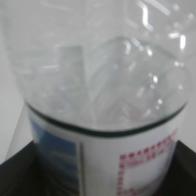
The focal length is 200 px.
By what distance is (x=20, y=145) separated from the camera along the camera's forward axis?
46.7 cm

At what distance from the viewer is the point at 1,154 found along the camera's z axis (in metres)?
0.460

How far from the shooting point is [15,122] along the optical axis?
49.7 centimetres

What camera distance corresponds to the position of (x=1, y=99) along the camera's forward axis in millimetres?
444

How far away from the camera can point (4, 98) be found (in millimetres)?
453

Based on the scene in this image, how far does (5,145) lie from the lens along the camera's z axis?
46.9 cm

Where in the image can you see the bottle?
(104, 102)
